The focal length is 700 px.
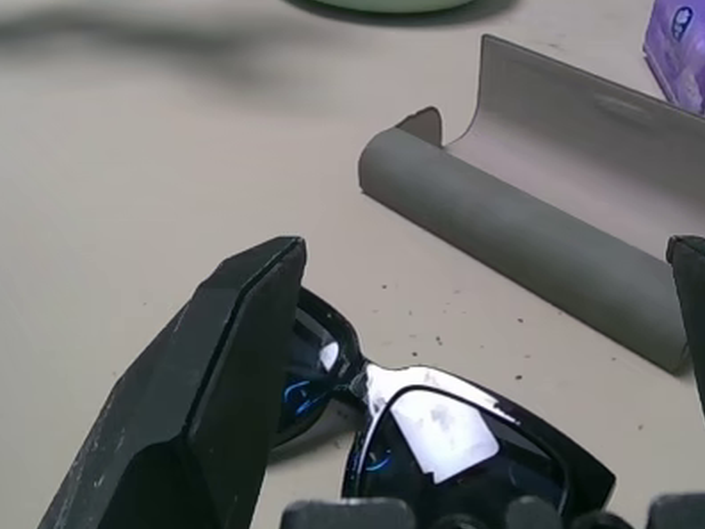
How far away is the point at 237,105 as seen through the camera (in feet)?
1.19

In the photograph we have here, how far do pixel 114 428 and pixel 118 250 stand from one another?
7.78 inches

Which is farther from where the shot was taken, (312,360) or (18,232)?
(18,232)

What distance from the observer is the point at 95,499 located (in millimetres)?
74

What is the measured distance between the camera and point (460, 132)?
0.35 meters

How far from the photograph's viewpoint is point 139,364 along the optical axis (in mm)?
92

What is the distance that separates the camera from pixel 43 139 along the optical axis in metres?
0.33

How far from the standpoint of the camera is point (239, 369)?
0.318ft

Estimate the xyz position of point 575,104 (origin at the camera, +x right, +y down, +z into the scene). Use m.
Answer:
(0.101, -0.073, 0.307)

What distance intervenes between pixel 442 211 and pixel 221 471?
20.4 cm

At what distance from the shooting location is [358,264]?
271 mm

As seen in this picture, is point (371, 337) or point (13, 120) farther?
point (13, 120)

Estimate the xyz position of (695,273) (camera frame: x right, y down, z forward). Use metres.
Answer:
(0.055, 0.001, 0.109)

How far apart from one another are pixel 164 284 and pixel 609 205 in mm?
190

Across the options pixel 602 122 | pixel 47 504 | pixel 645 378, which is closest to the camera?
pixel 47 504

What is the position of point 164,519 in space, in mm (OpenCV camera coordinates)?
(-21, 28, 84)

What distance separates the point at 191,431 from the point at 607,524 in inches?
1.80

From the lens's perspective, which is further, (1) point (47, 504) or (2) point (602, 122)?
(2) point (602, 122)

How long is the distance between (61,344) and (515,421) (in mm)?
143

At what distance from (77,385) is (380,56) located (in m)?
0.28

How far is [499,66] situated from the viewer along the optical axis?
1.068 feet

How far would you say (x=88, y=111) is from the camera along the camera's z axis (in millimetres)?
350

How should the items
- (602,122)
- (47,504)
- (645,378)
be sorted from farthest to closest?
(602,122) > (645,378) > (47,504)
